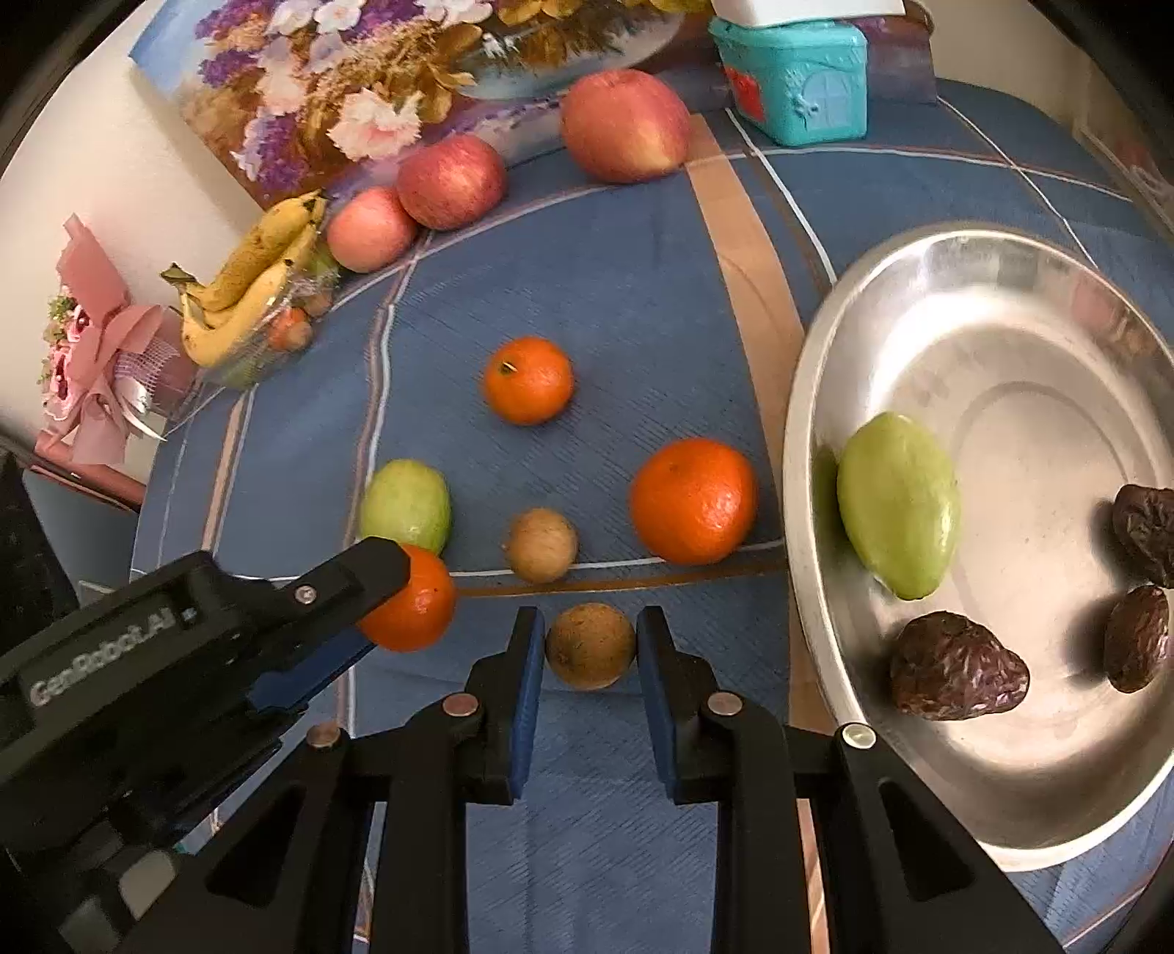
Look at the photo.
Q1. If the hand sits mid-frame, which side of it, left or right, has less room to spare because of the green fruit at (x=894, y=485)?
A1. right

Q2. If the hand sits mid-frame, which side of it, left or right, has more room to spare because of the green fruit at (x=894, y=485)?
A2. left

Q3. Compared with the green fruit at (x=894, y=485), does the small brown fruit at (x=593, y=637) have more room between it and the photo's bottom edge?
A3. no

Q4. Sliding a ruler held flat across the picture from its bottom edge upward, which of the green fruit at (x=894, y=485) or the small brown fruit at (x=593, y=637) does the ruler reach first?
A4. the small brown fruit

